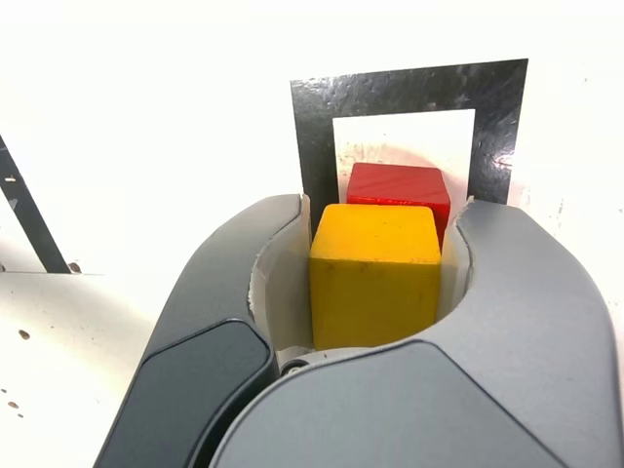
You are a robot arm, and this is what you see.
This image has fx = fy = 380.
Operator: Is the straight black strip at <30, 218> or is point <565, 130> the farther one from the camera?
Robot: the straight black strip at <30, 218>
Operator: Is the red cube at <400, 186> or is point <545, 224> the farther one from the camera?
Robot: point <545, 224>
Operator: Is the yellow cube at <375, 269> or is point <126, 39> the farther one from the camera?
Robot: point <126, 39>
Operator: Is point <428, 199> or is point <432, 127> the farther one from the camera?
Robot: point <432, 127>
Operator: If I drew a straight line from the straight black strip at <30, 218> to the red cube at <400, 186>, how long would it be? Roughly is fine.
Robot: 230 millimetres
Operator: What's the distance from my viewpoint to point <554, 141>? Roughly is fine.
Robot: 161 millimetres
